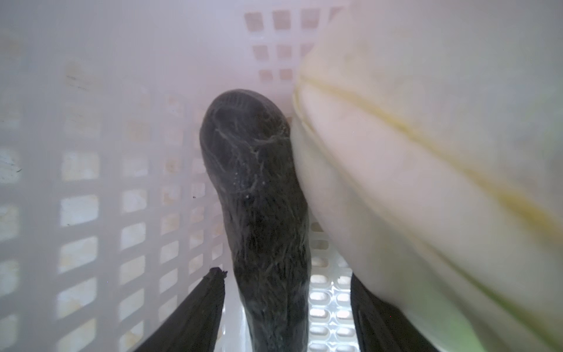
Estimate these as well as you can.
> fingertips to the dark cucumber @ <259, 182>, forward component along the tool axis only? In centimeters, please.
0.8
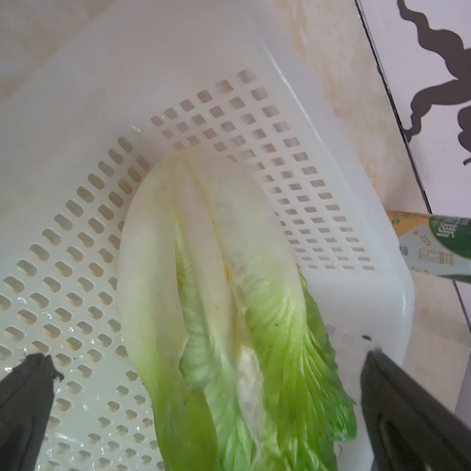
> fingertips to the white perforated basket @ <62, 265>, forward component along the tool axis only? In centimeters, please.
8.5
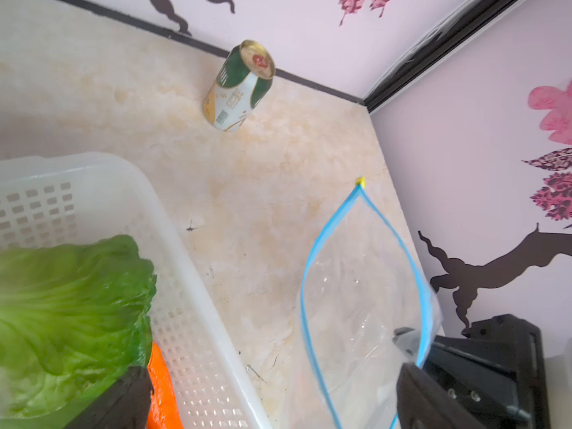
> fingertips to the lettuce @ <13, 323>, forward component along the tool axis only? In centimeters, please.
6.0
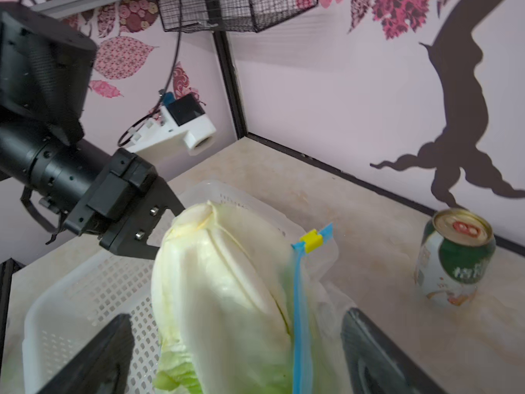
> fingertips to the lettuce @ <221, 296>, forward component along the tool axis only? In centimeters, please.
3.1
